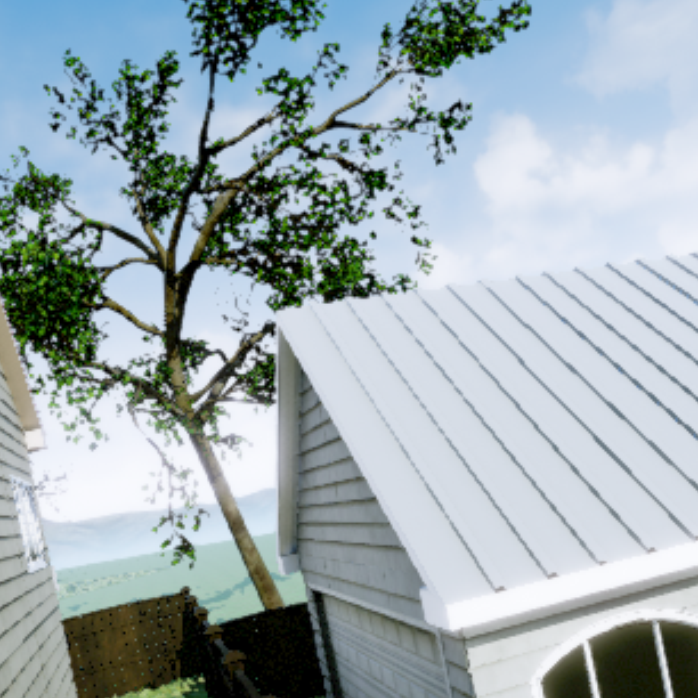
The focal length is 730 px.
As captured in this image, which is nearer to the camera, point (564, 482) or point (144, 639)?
point (564, 482)

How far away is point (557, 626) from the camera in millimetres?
6025

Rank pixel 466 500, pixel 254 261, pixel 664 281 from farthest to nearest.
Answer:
pixel 254 261
pixel 664 281
pixel 466 500

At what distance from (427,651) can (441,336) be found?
144 inches

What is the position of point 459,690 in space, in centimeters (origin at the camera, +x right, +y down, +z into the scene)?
(97, 295, 591)

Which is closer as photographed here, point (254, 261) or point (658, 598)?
point (658, 598)

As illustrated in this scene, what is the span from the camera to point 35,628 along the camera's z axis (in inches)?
356

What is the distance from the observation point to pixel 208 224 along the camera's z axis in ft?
70.8

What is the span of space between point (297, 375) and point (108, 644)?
42.8 feet

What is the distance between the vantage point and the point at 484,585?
18.0 feet

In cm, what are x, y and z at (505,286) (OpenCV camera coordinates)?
(205, -75, 999)

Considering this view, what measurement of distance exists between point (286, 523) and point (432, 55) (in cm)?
1549

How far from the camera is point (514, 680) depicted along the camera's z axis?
5.80 meters

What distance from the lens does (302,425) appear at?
1000 centimetres

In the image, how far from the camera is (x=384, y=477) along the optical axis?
6.55 m

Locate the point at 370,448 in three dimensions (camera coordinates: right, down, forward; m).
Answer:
(0.21, 0.97, 6.91)

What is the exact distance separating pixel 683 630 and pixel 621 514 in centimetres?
137

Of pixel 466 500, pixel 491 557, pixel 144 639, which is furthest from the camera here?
pixel 144 639

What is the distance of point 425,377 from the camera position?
802 centimetres

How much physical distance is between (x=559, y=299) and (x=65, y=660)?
9.27m

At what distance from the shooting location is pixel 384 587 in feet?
24.6

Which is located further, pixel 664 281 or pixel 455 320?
pixel 664 281

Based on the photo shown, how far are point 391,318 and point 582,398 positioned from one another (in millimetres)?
2509
